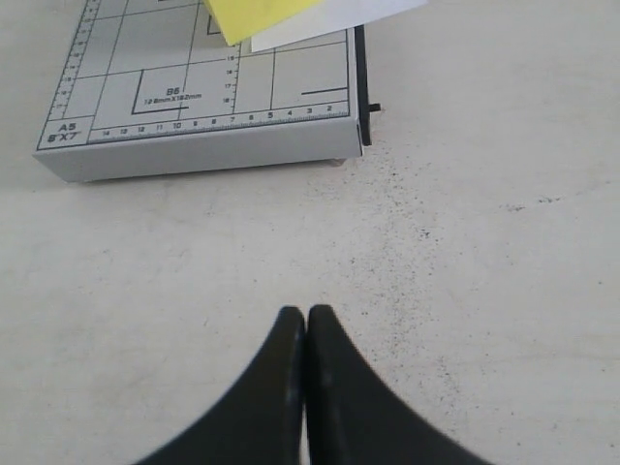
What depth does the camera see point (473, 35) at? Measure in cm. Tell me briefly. Depth: 29.0 centimetres.
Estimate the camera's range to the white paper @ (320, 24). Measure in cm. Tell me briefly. Approximately 26.7 centimetres.
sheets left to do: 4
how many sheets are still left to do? 4 sheets
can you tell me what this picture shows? a grey paper cutter-like board with yellow and white sheets on it sits on a pale, worn surface, with dark gripper fingers pointing in from the bottom.
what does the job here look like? probably handling or trimming paper
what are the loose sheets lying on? they're lying on the grey board with the printed grid and ruler markings.
